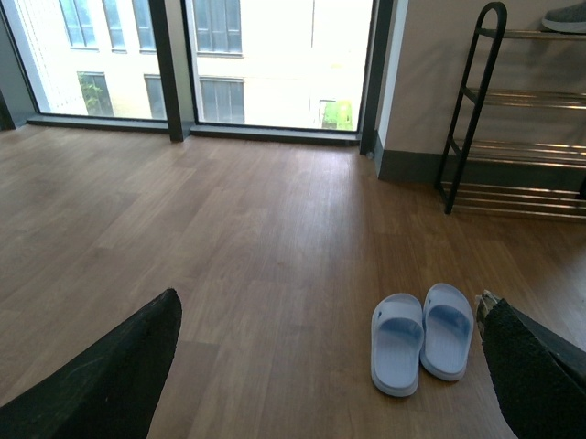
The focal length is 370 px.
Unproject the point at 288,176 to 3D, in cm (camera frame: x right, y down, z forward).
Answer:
(-1.1, -17.5, 138.0)

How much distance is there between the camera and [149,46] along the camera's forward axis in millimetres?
1876

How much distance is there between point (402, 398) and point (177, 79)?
5.331 feet

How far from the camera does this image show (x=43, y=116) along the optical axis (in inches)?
77.96

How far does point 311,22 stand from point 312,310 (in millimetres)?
1514

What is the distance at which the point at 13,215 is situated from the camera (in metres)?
1.098

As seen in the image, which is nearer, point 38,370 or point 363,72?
point 38,370

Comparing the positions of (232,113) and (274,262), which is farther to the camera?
(232,113)

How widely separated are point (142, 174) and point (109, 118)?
866 mm

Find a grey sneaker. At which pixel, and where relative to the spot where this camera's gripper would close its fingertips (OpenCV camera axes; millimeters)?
(568,18), offset (739, -575, 881)

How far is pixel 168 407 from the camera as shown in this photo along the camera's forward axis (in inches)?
23.86

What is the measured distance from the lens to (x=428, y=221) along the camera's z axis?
44.13 inches

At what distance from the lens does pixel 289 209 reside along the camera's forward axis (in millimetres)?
1164

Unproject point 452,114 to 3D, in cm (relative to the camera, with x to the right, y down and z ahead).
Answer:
(55.6, -37.5, 125.4)

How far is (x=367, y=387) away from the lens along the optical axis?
0.646 m

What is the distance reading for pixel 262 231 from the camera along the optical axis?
1046 mm

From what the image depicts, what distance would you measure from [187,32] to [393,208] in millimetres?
1324

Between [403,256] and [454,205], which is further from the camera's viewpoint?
[454,205]
